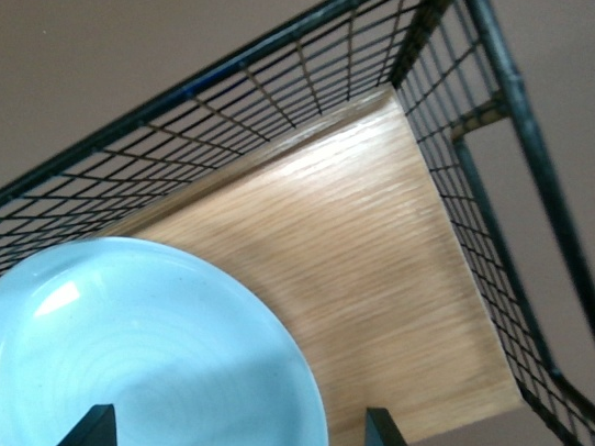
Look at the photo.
**which direction should the robot hand go, and how much, to face the plate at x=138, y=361 straight on**
Move 5.3 centimeters to the left and 0.8 centimeters up.

**Distance of the plate from the lens?**
I'd estimate 20.4 centimeters.

